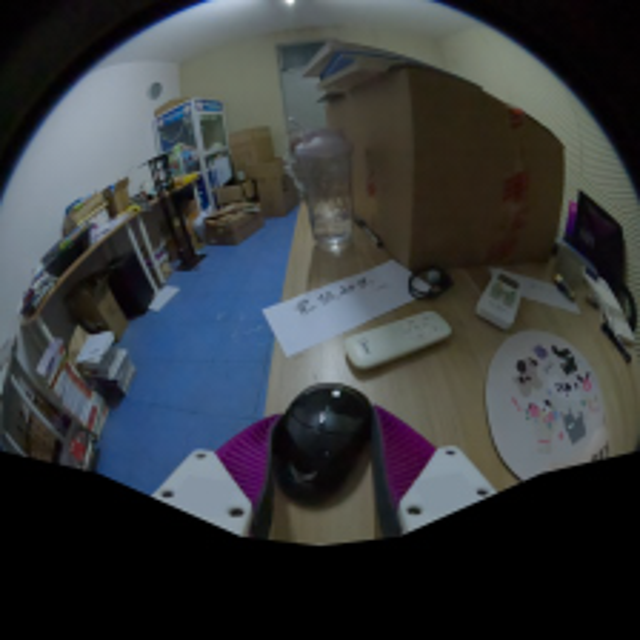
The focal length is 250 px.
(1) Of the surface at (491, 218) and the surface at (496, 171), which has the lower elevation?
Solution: surface at (491, 218)
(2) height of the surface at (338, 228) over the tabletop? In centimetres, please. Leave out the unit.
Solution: 4.0
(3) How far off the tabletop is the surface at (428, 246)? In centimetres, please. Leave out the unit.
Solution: 4.4
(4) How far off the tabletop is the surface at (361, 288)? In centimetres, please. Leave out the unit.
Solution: 0.0
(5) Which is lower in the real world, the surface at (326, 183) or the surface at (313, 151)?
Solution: surface at (326, 183)
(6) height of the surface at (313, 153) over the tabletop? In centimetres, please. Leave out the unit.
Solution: 17.7
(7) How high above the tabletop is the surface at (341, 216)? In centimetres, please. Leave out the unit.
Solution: 6.3
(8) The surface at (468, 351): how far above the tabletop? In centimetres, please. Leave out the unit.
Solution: 0.0
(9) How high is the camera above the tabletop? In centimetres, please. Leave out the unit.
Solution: 20.3
